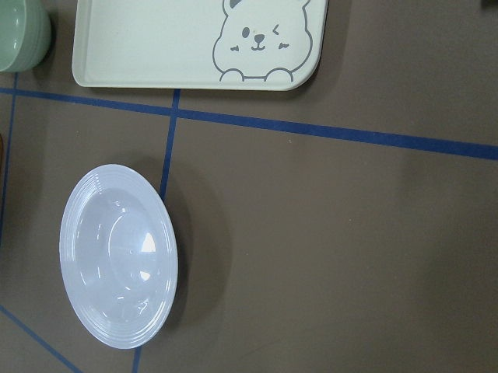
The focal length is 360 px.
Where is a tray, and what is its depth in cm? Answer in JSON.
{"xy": [155, 39], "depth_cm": 43.9}
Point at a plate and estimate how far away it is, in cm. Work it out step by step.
Position in the image: (117, 256)
Endpoints: (111, 164), (125, 349)
Apparent size = √((125 - 111)² + (349 - 164)²) = 186 px
Real size ≈ 22.0 cm
Distance from the camera = focal length · real size / apparent size = 360 · 22.0 / 186 = 42.6 cm
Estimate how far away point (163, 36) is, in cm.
43.1
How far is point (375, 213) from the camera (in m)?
0.302
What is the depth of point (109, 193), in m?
0.450
